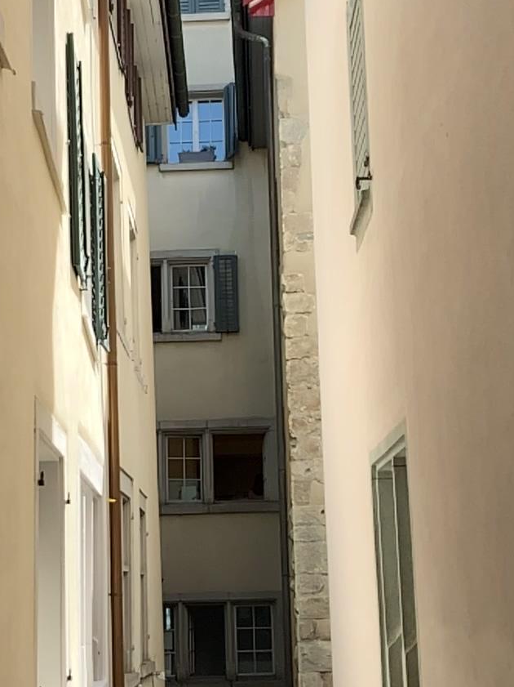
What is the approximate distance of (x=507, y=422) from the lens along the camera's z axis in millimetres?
3596

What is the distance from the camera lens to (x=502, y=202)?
3576mm

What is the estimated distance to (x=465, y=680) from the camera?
14.3 feet

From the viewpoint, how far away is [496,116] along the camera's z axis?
363 cm
